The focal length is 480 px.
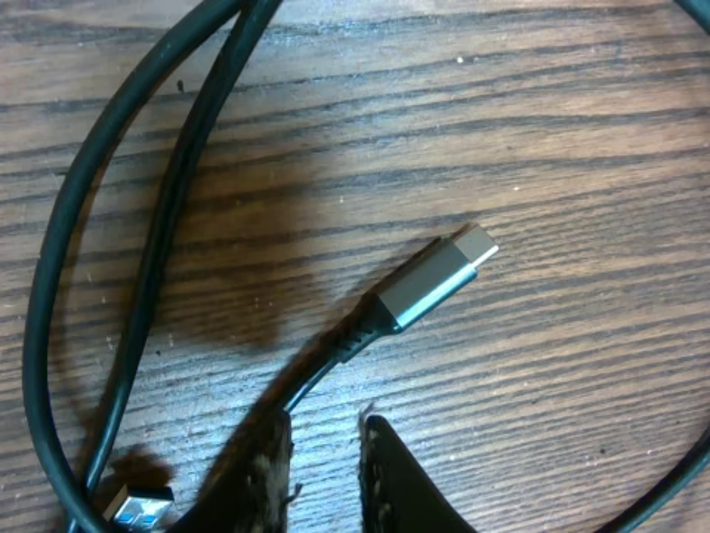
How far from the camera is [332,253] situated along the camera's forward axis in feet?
0.352

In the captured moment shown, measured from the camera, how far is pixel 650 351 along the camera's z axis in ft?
0.442

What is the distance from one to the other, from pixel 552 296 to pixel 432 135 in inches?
2.05

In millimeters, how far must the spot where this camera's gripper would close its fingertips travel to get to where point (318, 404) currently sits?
22

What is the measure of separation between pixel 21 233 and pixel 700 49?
15.4 centimetres

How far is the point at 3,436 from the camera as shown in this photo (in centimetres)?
10.2

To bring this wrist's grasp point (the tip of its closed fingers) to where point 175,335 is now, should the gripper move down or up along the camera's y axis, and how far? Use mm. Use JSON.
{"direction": "up", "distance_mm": 19}

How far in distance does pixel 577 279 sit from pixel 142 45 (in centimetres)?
11.2

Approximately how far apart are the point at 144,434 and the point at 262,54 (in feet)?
0.289

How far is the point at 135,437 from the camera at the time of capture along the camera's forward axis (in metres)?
0.109

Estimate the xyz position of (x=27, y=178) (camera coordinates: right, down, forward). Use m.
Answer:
(-0.064, -0.017, 0.090)

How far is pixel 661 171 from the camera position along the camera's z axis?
0.393 feet

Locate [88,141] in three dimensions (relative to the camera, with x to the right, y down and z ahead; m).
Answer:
(-0.050, -0.024, 0.088)

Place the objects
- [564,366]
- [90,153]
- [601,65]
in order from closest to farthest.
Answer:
1. [90,153]
2. [601,65]
3. [564,366]

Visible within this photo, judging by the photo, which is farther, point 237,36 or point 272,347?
point 272,347

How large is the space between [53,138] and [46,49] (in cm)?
1.6

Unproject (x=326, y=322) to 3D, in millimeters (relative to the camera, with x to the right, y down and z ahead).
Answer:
(-7, 13, 112)

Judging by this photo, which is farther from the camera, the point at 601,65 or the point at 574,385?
the point at 574,385

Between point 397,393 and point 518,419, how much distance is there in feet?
0.120

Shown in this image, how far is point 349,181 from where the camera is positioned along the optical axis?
0.104m

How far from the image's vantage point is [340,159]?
0.335 ft

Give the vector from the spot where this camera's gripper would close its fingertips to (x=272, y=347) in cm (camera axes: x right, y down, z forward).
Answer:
(-1.4, -1.5, 1.6)

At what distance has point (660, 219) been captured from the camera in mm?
124

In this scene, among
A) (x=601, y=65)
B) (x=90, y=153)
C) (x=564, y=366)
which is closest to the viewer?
(x=90, y=153)

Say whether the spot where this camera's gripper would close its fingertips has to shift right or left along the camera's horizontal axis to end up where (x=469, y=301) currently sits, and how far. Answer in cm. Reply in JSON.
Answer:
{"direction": "right", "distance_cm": 3.3}

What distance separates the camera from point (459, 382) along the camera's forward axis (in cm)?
12.4

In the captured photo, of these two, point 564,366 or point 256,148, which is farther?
point 564,366
